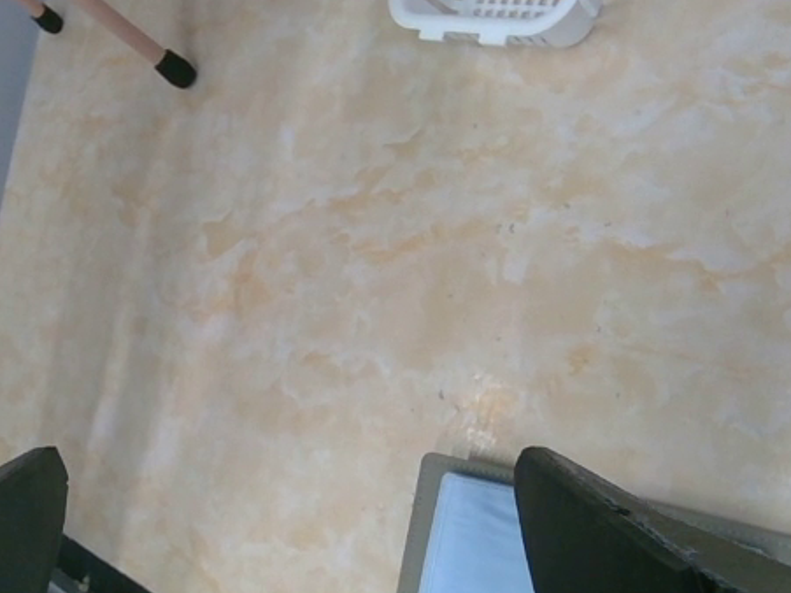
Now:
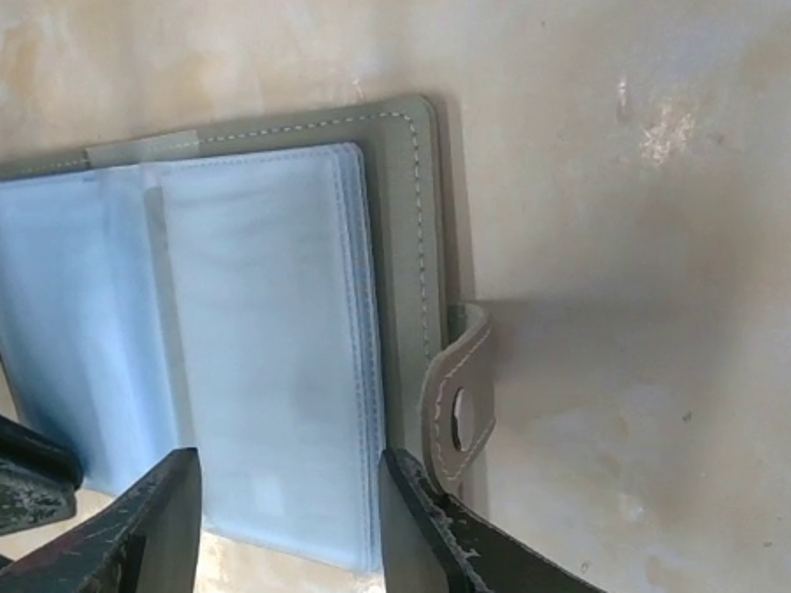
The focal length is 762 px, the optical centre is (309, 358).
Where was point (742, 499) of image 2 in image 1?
out of view
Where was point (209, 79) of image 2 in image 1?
[635, 466]
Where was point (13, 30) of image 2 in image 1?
[494, 389]
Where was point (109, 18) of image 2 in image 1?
[573, 410]
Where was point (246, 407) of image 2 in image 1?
out of view
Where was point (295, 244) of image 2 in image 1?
hidden
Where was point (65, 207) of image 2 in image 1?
hidden
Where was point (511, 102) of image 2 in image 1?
out of view
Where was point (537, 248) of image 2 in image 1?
out of view
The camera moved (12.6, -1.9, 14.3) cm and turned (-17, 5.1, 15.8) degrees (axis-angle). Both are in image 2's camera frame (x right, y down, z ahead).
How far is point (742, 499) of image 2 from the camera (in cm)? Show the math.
Match in image 1: out of view, so can't triangulate
Depth by eye ~ 13.6 cm
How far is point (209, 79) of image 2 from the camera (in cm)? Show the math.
Match in image 1: (635, 466)
Lens distortion: small
Without the rotation = (635, 466) rotated by (17, -5.1, -15.8) degrees = (549, 158)
Shift in x = 549 - 209 = 340 px
Pixels from centre = 549 - 309 = 240 px
Depth = (focal length * move right - pixels from centre * move ahead) / shift = (762 * 12.6 - 240 * 14.3) / 340 = (9601.2 - 3432) / 340 = 6169.2 / 340 = 18.1 cm
